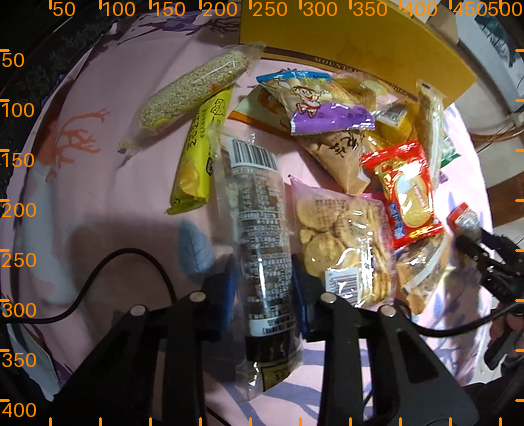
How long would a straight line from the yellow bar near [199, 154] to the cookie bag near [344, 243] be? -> About 0.105 m
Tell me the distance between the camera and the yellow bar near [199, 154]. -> About 0.123 m
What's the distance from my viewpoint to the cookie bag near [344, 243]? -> About 0.112 m
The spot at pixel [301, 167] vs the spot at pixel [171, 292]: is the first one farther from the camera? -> Yes
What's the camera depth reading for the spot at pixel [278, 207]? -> About 0.110 m
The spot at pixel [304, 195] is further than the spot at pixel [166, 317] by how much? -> About 0.059 m
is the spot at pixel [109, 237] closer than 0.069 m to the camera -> No
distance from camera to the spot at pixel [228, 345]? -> About 0.112 m
